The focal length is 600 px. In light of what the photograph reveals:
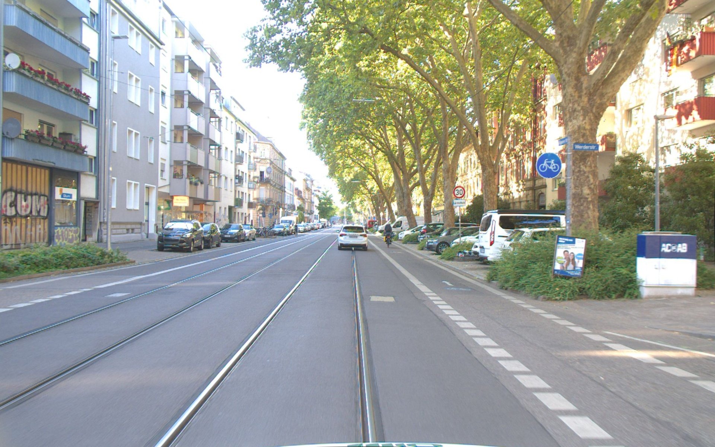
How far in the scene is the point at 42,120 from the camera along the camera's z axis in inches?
1210

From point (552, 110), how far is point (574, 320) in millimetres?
44023

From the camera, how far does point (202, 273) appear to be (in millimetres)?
17718

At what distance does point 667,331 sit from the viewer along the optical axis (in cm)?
945

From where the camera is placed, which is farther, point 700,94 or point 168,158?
point 168,158

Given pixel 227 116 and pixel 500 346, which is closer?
pixel 500 346

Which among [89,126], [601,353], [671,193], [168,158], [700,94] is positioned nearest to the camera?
[601,353]

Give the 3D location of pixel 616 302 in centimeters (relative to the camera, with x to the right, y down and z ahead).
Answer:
(535, 166, 1273)

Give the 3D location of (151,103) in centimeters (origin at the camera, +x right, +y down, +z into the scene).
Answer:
(-1582, -827, 4499)

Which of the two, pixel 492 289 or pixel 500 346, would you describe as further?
pixel 492 289

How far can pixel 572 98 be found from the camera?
1679cm

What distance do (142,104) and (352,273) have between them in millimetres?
30221

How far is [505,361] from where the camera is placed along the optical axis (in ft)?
22.6

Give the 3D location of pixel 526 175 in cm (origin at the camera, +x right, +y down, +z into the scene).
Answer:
(1564, -405, 5774)

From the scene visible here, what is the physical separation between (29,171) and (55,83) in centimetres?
419

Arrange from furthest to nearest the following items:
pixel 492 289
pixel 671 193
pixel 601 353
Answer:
pixel 671 193 > pixel 492 289 > pixel 601 353

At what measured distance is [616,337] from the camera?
28.6ft

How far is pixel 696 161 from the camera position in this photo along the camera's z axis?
25.1 meters

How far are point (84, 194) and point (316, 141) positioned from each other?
1456 inches

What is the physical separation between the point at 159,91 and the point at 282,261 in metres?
28.7

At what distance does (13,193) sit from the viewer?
26.8 meters

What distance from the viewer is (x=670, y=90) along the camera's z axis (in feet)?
107

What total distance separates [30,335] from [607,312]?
9.84m
